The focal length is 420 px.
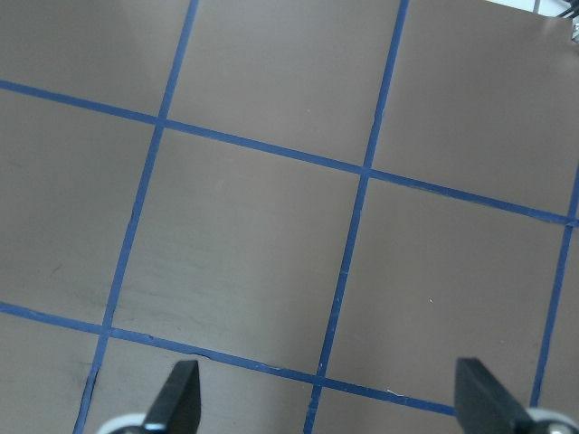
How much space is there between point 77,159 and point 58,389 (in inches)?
9.99

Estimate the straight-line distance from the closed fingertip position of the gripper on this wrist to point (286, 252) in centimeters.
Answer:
31.3

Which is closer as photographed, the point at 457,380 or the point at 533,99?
the point at 457,380

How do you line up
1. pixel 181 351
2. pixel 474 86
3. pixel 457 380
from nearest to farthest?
pixel 457 380, pixel 181 351, pixel 474 86

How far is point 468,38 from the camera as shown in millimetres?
496

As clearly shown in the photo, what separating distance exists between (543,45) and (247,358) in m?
0.51

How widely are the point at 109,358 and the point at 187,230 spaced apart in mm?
164

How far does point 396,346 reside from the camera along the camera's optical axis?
46.8 centimetres

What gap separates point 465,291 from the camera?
0.47 meters

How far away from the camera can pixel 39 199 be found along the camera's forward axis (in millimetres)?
468

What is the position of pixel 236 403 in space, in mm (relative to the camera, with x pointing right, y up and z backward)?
(-62, -206, -458)

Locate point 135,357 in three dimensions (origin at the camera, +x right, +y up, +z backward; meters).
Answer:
(-0.174, -0.155, -0.459)

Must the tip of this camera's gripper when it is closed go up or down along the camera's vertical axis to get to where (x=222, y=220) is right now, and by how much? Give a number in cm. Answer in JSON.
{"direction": "up", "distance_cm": 5.4}

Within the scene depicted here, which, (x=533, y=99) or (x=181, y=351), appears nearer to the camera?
(x=181, y=351)

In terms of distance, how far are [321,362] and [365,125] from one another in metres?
0.27

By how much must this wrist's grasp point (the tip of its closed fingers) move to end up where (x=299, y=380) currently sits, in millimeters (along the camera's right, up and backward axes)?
(-5, -123, -301)

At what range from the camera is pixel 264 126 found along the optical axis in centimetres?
48.2

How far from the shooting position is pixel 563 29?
50.1 cm

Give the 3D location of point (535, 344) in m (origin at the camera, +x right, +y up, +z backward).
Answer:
(0.274, -0.145, -0.472)

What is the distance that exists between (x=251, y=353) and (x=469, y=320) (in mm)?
248

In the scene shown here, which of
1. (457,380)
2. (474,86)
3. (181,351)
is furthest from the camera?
(474,86)

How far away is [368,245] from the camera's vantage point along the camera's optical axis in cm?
47.5

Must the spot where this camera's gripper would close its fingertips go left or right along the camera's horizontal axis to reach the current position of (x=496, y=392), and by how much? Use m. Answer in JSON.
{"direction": "right", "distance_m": 0.046}

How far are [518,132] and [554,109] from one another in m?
0.05

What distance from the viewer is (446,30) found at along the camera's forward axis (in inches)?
19.54

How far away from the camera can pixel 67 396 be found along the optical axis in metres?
0.45
